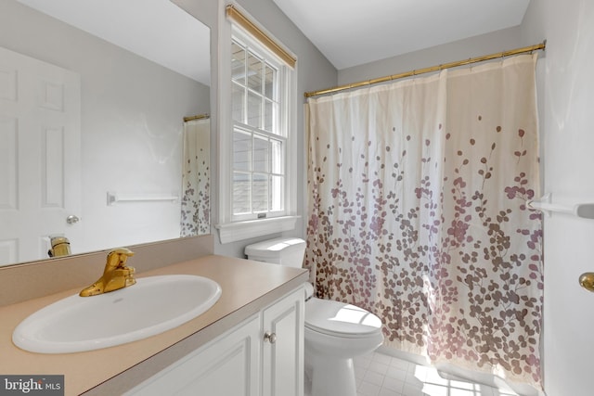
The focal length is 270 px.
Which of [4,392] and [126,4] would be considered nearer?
[4,392]

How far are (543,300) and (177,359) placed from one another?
1901 millimetres

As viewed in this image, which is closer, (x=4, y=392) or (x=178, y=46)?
(x=4, y=392)

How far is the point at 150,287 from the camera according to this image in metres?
0.91

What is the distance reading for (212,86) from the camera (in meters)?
1.38

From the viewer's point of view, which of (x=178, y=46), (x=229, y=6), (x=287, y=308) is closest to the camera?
(x=287, y=308)

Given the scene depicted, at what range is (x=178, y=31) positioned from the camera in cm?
124

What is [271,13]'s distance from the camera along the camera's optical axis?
5.95ft

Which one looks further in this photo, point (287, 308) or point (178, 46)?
point (178, 46)

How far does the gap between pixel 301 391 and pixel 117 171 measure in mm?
1113

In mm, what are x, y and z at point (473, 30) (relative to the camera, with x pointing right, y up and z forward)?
(1400, 1330, 2131)

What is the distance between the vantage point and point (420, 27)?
209cm

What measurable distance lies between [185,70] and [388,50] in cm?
192

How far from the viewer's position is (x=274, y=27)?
6.05 ft

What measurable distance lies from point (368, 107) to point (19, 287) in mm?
2019

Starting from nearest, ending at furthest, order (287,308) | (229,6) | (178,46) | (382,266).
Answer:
1. (287,308)
2. (178,46)
3. (229,6)
4. (382,266)

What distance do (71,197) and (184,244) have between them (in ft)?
1.54

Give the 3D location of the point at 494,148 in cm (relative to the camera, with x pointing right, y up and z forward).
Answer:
(118, 30, 162)

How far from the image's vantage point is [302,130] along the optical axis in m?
2.22

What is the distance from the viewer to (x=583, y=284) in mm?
675

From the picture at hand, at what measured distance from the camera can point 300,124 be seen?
2195 millimetres

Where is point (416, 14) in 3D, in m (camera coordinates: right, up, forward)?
(0.86, 1.32, 1.94)

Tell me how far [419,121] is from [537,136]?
637 mm
